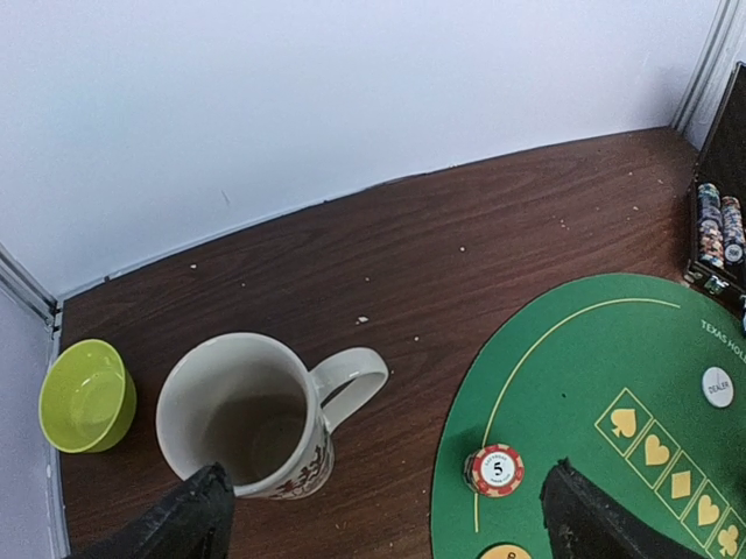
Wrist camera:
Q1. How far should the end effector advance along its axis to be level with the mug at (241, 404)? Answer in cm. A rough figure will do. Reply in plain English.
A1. Counting only the direction the gripper points, the mug at (241, 404) is ahead of the jaw tips by 15 cm.

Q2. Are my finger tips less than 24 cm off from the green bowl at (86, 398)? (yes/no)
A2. no

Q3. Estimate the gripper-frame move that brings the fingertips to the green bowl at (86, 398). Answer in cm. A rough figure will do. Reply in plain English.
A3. Measured from the fingertips in the end effector's frame, the green bowl at (86, 398) lies 31 cm to the left, 15 cm down and 17 cm forward.

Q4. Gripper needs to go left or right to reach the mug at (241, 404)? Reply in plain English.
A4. With respect to the fingers, the mug at (241, 404) is located on the left.

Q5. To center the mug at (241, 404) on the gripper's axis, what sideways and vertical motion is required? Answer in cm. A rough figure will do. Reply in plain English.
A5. Aligning the claw with the mug at (241, 404) in the gripper's own frame takes 11 cm to the left and 10 cm down.

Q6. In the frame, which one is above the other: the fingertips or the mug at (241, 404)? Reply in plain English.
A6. In the frame, the mug at (241, 404) is above the fingertips.

